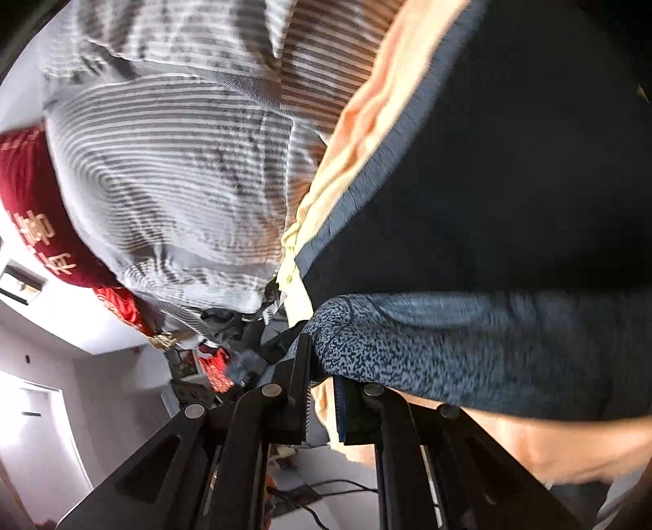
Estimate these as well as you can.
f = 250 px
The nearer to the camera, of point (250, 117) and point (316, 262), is point (250, 117).
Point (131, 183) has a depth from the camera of 31.0 centimeters.
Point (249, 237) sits 44.2 centimeters from the camera.
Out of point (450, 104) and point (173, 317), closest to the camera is point (450, 104).
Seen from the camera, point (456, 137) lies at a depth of 15.7 centimeters.
